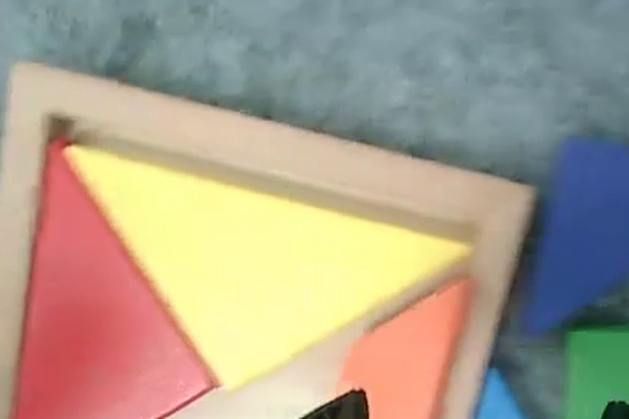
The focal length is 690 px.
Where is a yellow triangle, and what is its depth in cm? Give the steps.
Location: (260, 272)
Opposite edges: (220, 381), (268, 195)
Apparent span = sqrt((268 - 220)^2 + (381 - 195)^2) = 192 px
Actual span: about 4.9 cm
Distance = focal length * actual span / apparent span = 690 * 4.9 / 192 = 17.6 cm
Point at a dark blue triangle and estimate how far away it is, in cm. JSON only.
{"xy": [623, 204], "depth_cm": 16.3}
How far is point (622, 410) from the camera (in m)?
0.12
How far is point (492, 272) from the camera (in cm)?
16.6
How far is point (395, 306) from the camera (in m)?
0.17
